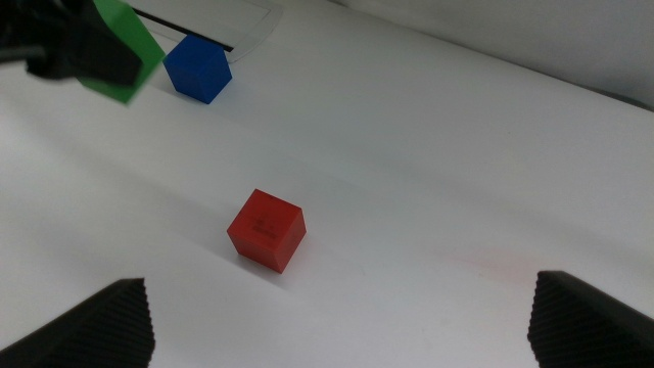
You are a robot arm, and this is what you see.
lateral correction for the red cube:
Left by 6.0 cm.
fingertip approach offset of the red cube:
25.9 cm.
